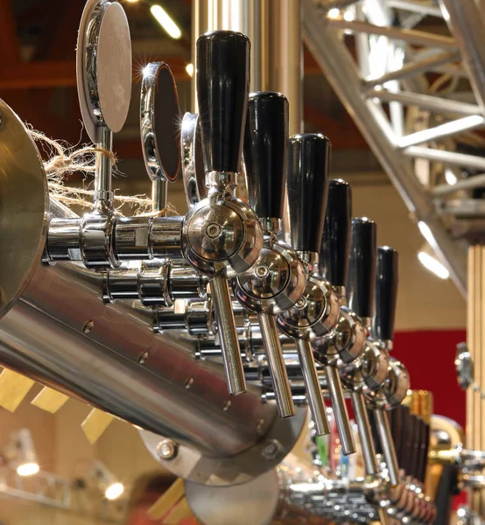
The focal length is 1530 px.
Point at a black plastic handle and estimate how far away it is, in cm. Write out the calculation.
Position in the image: (221, 97)
Edge pixels: (221, 171), (223, 31)
Size in the image = sqrt((223 - 221)^2 + (171 - 31)^2) = 140 px
Actual size: about 9.2 cm
Distance from the camera = focal length * actual size / size in the image = 1530 * 9.2 / 140 = 100.5 cm
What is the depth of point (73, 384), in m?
1.13
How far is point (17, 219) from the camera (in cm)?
95.1
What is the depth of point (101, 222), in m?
0.99
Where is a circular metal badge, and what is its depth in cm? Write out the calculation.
Position in the image: (160, 122)
Edge pixels: (157, 62), (164, 179)
Size in the image = sqrt((164 - 157)^2 + (179 - 62)^2) = 117 px
Actual size: about 8.8 cm
Distance from the camera = focal length * actual size / size in the image = 1530 * 8.8 / 117 = 115.1 cm
